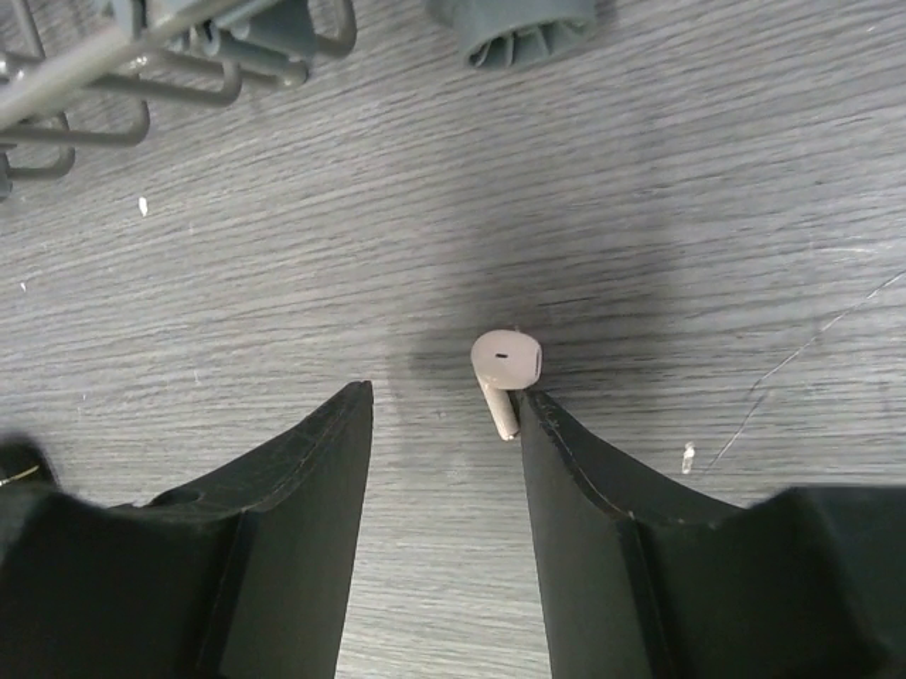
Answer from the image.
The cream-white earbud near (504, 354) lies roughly 0.021m from the fingertips.
